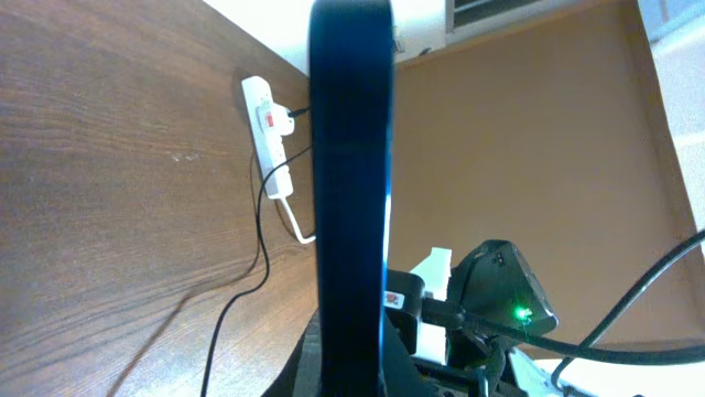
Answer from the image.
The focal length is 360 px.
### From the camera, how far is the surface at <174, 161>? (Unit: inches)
About 15.8 inches

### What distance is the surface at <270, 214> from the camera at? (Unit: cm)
About 58.1 centimeters

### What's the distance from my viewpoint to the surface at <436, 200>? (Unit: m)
About 0.929 meters

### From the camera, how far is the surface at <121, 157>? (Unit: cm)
About 33.6 centimeters

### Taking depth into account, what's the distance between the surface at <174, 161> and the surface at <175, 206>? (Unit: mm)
About 53 millimeters

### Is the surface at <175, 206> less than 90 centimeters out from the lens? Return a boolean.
True

